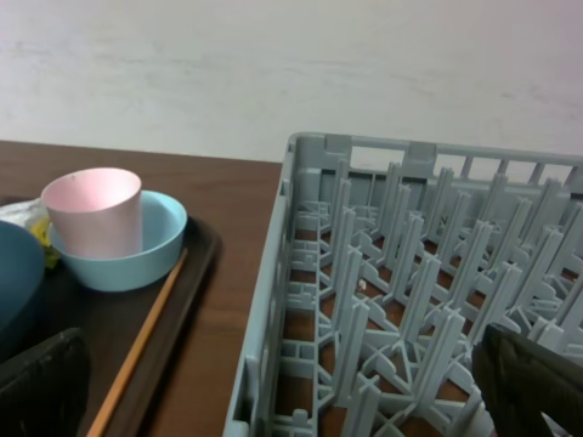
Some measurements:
> If the photo were flipped horizontally, which side would the stick at pixel (131, 358) be on, left or right?
right
> Right or left: which direction should I push the bowl at pixel (124, 273) to widen its gap from the photo's centre line?
left
